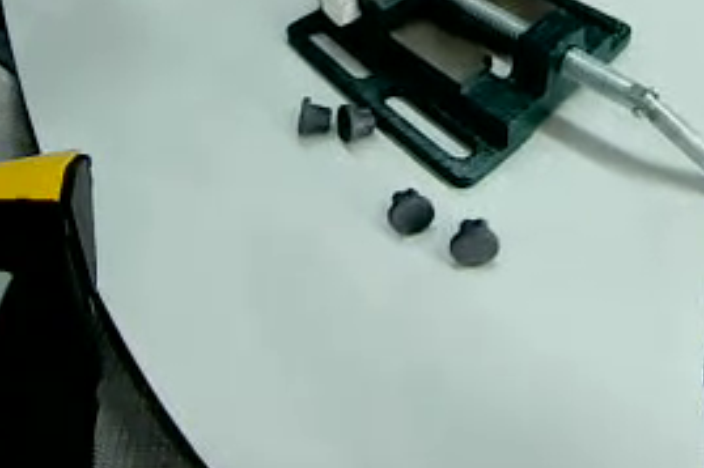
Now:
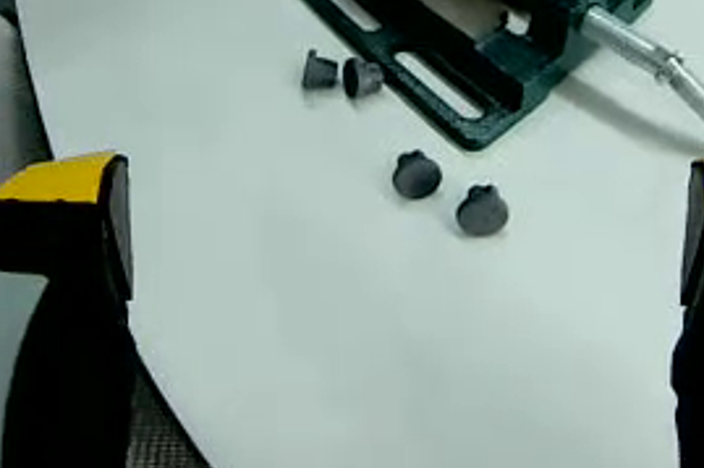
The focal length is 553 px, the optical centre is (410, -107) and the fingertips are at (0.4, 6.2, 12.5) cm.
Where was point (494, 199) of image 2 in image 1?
[485, 232]
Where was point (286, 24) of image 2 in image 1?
[280, 73]
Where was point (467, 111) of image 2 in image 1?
[455, 150]
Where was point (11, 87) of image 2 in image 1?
[12, 134]
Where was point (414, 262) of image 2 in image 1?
[407, 293]
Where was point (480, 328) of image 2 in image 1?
[475, 351]
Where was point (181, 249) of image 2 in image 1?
[184, 284]
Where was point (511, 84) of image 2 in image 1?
[497, 125]
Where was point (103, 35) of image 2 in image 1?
[101, 84]
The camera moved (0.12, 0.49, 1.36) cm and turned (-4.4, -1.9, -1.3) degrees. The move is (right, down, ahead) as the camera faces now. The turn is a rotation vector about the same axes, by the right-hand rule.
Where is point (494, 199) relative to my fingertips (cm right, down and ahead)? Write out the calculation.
In image 1: (485, 232)
Lens distortion: too large to triangulate
Estimated depth ≈ 17.4 cm
Right of the camera ≈ 3.0 cm
Down from the camera ≈ 10.9 cm
From the fingertips = (right, down, depth) - fingertips = (3.0, 10.9, 17.4) - (0.4, 6.2, 12.5) = (2.6, 4.7, 4.9) cm
Would the fingertips close on that exact spot? no
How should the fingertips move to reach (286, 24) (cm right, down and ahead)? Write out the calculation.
In image 1: (280, 73)
Lens distortion: too large to triangulate
Estimated depth ≈ 28.1 cm
Right of the camera ≈ -6.5 cm
Down from the camera ≈ 7.0 cm
From the fingertips = (right, down, depth) - fingertips = (-6.5, 7.0, 28.1) - (0.4, 6.2, 12.5) = (-6.9, 0.8, 15.6) cm
Would the fingertips close on that exact spot? no
